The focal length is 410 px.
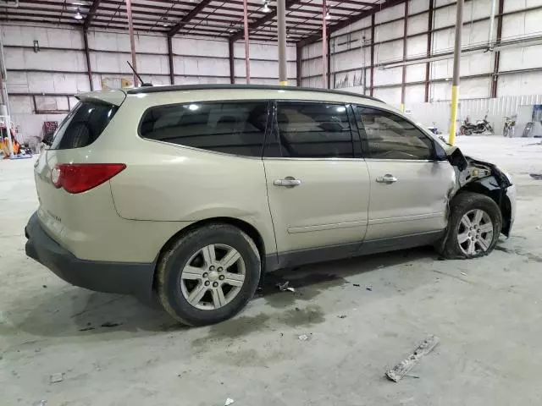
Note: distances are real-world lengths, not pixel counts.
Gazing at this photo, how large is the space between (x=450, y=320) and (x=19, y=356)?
273cm

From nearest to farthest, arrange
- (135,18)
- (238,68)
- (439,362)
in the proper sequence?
(439,362)
(135,18)
(238,68)

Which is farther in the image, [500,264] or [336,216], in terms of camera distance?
[500,264]

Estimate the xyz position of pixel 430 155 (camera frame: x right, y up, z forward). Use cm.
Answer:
(139, 42, 359)

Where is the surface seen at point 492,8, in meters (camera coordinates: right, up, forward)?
(11.14, 9.82, 20.78)

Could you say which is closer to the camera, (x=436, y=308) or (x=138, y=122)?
(x=138, y=122)

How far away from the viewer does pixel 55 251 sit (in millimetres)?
2523

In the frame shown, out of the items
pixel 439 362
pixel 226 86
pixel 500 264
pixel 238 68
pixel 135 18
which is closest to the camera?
pixel 439 362

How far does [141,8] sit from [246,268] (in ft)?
78.9

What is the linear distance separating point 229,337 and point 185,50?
2860 centimetres

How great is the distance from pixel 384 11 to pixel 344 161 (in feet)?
90.9

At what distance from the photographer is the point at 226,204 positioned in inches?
104

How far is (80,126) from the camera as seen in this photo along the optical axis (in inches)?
105

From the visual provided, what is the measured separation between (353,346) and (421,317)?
25.5 inches

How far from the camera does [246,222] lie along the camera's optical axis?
2.78 metres

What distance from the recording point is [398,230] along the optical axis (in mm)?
3467

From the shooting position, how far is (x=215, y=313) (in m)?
2.78

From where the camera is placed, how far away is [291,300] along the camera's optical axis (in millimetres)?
3160

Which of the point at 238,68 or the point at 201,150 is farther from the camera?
the point at 238,68

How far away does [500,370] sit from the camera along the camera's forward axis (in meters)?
2.24

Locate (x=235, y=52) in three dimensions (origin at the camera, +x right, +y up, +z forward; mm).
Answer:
(-2566, 11038, 30172)

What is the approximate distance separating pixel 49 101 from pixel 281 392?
2690 cm

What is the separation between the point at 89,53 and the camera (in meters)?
25.2
